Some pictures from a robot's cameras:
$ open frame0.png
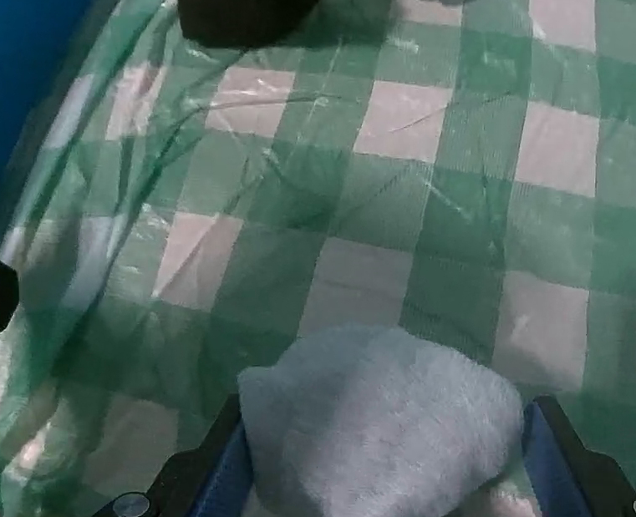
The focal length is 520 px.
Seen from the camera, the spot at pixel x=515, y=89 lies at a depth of 17.7 cm.
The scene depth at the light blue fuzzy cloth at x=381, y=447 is 9.9 cm.
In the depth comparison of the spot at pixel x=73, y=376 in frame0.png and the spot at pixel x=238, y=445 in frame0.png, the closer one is the spot at pixel x=238, y=445 in frame0.png.
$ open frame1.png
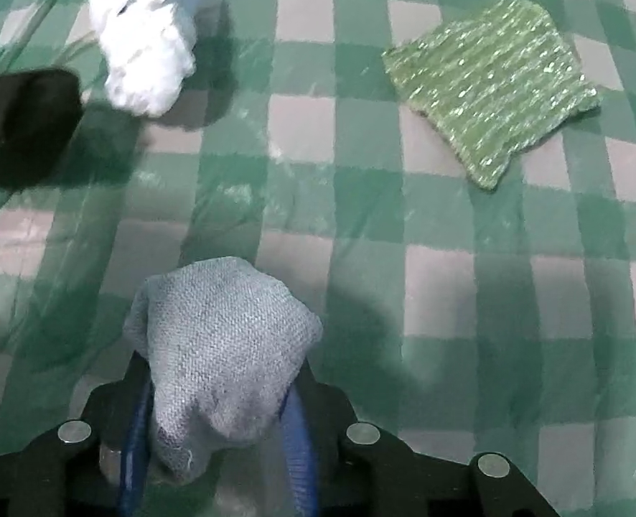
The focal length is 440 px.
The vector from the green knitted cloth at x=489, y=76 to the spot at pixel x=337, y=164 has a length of 8.6 cm.
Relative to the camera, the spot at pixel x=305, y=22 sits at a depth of 20.5 cm.
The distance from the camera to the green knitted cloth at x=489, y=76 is 18.5 cm.
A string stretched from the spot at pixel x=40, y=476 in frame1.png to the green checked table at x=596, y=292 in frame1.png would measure 20.5 cm.
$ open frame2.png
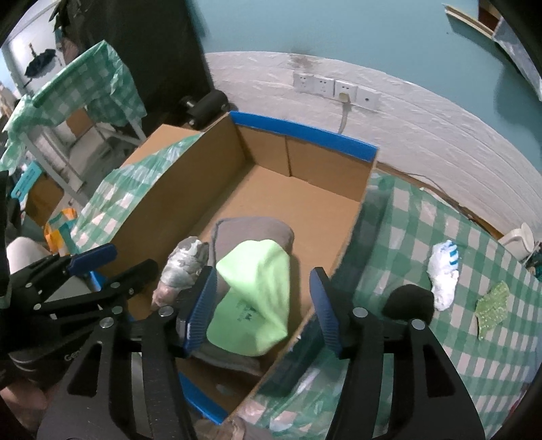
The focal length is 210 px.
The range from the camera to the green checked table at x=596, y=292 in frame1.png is 16.9 cm.
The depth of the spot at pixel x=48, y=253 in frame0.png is 18.1 cm.
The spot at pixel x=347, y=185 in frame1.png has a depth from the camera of 18.0 cm.
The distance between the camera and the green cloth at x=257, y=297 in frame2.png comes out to 19.9 cm.
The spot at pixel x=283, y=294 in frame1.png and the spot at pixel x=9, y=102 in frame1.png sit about 12.0 cm from each other.
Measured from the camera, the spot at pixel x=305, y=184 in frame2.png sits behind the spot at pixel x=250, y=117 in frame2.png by 5.3 cm.
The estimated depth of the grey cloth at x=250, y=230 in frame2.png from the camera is 28.6 cm.
